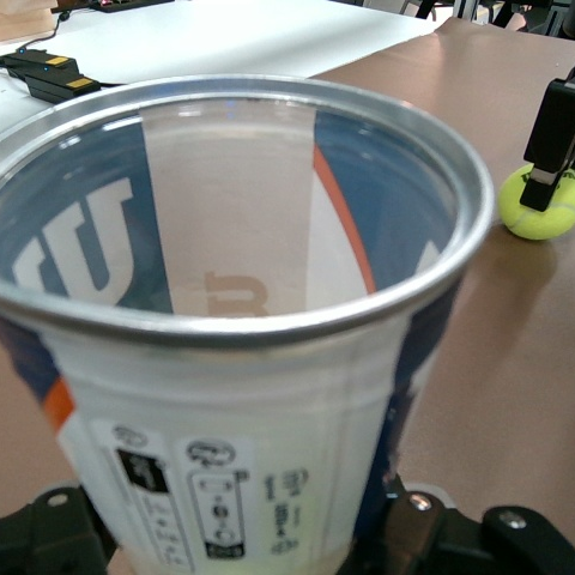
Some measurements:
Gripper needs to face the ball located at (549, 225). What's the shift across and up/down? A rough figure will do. Approximately 242 millimeters right and 99 millimeters up.
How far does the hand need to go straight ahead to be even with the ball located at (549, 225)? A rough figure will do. 243 millimeters in the pointing direction.
